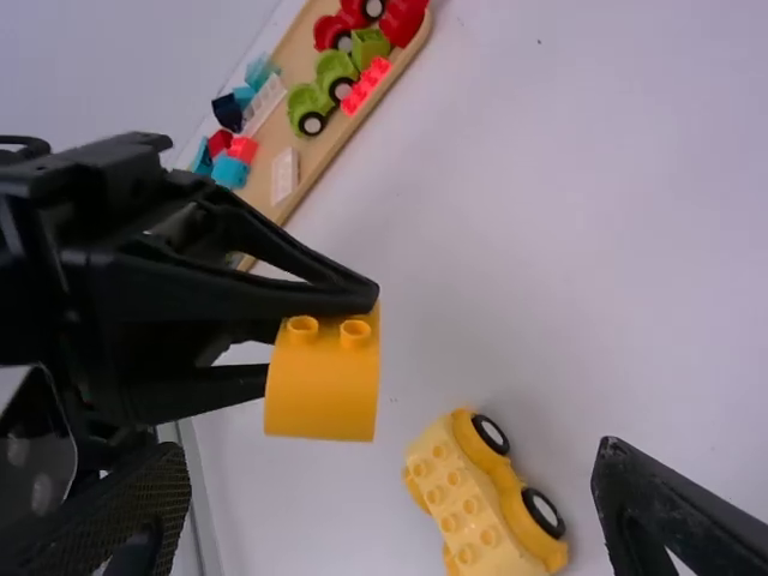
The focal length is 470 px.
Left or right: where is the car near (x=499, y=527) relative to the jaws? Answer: Right, that's it.
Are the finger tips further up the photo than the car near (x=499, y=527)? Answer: Yes.
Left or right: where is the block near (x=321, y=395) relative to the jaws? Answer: Left, that's it.
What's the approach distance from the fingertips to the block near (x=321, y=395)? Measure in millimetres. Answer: I'd say 38 mm.
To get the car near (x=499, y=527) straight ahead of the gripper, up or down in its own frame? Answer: Move the gripper down.
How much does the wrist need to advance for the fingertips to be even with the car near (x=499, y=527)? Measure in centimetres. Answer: About 8.1 cm, forward only.
